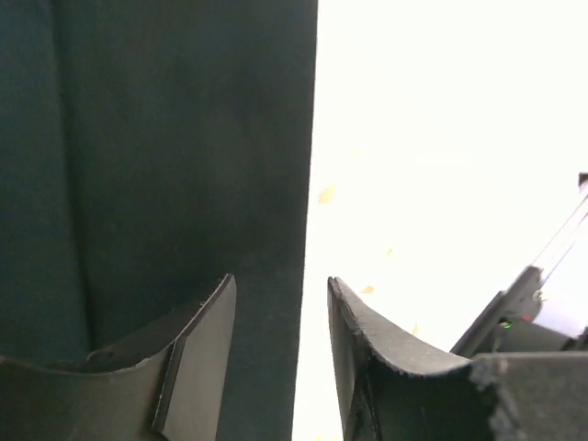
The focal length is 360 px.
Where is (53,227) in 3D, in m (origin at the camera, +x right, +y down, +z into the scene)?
(-0.087, 0.001, 0.126)

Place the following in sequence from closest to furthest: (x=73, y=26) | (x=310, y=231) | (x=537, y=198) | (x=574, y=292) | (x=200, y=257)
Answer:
(x=73, y=26)
(x=200, y=257)
(x=310, y=231)
(x=537, y=198)
(x=574, y=292)

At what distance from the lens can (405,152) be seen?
253 millimetres

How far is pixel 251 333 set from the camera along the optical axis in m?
0.175

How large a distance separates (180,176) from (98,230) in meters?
0.037

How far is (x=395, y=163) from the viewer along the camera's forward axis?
249mm

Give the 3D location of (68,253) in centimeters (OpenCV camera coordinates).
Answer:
(-8.5, 1.1, 12.9)

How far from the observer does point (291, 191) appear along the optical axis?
176mm

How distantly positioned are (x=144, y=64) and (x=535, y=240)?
45.7cm

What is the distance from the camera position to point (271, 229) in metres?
0.172

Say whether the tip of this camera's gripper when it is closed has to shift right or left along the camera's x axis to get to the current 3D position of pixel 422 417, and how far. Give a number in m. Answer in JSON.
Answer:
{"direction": "right", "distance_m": 0.025}

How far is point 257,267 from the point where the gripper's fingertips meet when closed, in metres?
0.025

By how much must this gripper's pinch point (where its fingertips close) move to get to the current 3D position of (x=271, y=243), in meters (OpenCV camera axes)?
(-0.006, -0.015, 0.025)

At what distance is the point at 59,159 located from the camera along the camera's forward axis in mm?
123

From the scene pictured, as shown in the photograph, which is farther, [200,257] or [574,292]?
[574,292]

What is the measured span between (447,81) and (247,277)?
0.213m

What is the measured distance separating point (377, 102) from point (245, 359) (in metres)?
0.171

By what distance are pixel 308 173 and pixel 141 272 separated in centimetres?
8.9

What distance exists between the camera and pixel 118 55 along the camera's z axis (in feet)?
0.420

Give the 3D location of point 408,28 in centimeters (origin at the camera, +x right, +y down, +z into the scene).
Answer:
(7.1, -12.7, 23.1)

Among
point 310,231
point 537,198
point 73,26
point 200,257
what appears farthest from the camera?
point 537,198

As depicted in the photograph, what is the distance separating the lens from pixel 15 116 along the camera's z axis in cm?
11.4

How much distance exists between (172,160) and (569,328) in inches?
25.99

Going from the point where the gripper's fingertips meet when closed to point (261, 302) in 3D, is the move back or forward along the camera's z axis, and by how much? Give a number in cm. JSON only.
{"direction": "forward", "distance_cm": 2.7}

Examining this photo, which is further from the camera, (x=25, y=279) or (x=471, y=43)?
(x=471, y=43)

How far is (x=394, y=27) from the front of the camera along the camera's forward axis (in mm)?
224

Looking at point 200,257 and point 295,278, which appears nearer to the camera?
point 200,257
